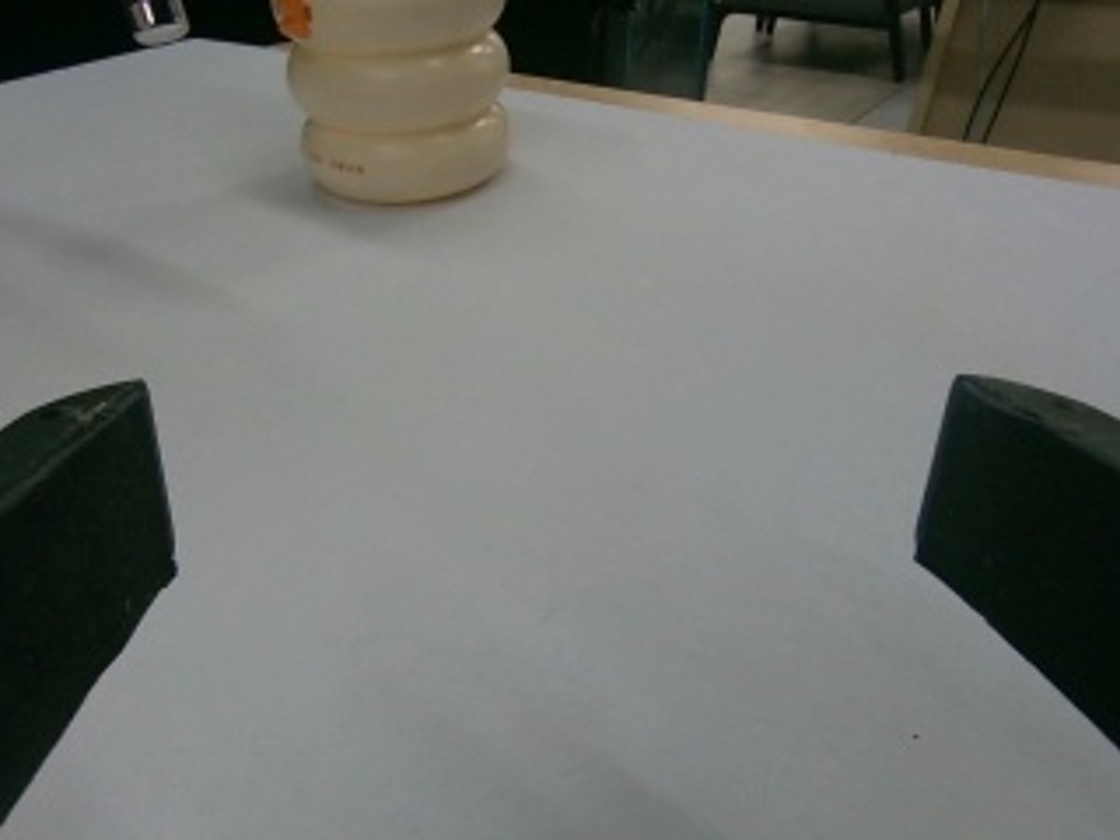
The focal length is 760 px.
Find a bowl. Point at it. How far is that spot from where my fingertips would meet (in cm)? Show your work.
Where the fingertips would meet: pixel (549, 463), depth: about 11.2 cm
Bowl: pixel (400, 106), depth: about 32.4 cm
Forward = object depth - fingertip depth = 32.4 - 11.2 = 21.2 cm
Right of the fingertips: about -4.6 cm
Down from the fingertips: about -14.0 cm
Total distance = sqrt(forward^2 + right^2 + down^2) = sqrt(21.2^2 + (-4.6)^2 + (-14.0)^2) = 25.8 cm
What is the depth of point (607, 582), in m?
0.174
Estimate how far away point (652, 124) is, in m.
0.434
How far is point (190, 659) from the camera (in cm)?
16.4
